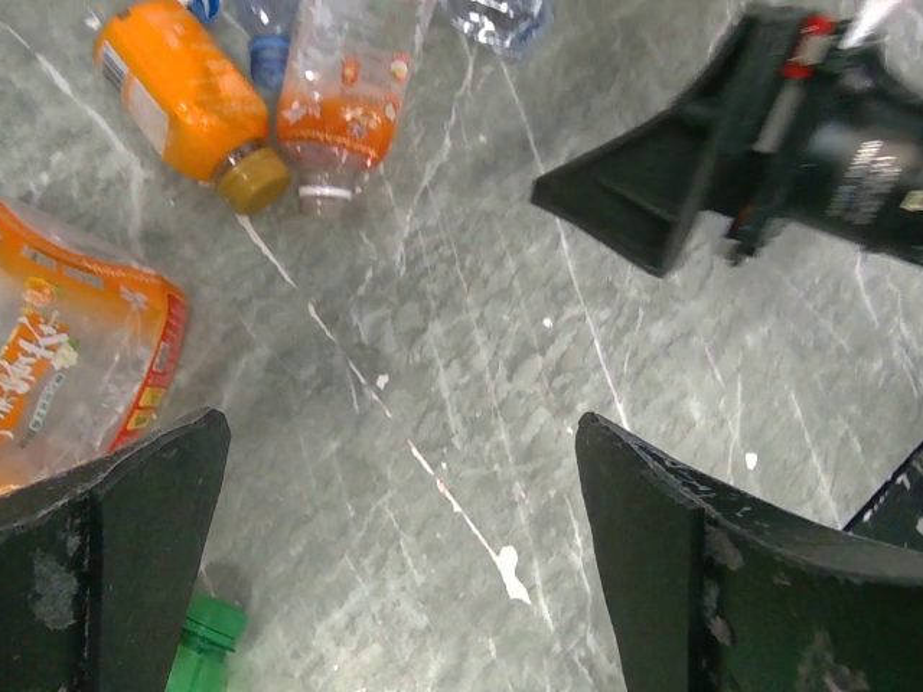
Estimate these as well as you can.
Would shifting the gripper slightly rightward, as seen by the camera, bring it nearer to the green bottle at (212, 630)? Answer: no
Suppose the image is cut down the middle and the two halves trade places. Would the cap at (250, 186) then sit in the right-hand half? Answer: yes
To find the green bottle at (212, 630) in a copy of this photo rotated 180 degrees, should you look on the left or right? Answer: right
